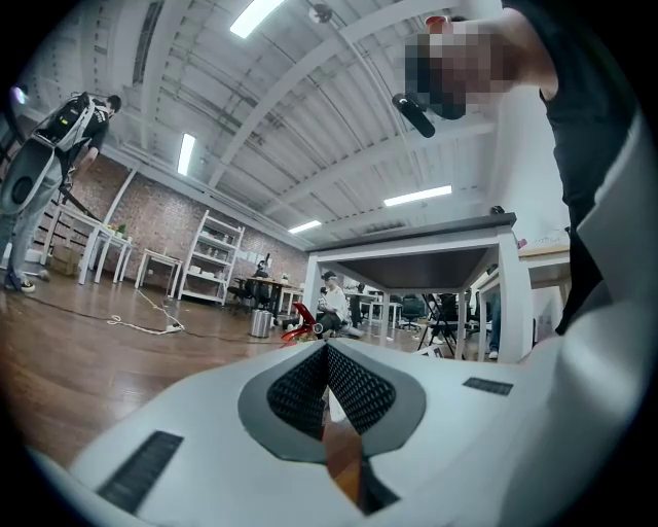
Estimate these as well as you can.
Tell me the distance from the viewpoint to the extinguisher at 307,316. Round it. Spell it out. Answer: Thirty centimetres
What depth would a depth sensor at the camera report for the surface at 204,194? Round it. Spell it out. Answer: Three hundred twenty-one centimetres
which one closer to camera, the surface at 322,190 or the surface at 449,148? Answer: The surface at 449,148
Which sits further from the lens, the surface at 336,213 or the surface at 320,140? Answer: The surface at 336,213
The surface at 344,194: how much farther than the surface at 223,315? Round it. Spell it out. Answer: One hundred thirty-one centimetres
